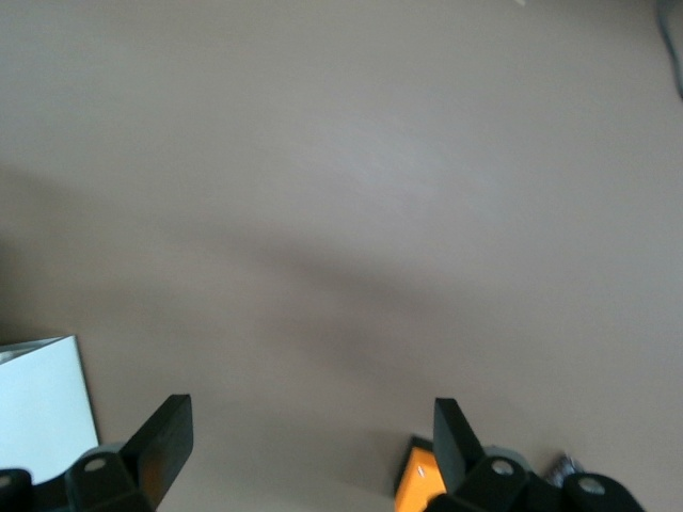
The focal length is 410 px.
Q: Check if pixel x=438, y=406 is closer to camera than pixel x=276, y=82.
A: Yep
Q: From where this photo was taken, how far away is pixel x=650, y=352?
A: 47.5 centimetres
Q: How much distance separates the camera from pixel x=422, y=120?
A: 46.1 centimetres
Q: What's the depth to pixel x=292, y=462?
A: 52.8 centimetres
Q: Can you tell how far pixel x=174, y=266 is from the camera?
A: 50.5 centimetres
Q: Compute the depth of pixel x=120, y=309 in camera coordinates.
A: 51.9 centimetres
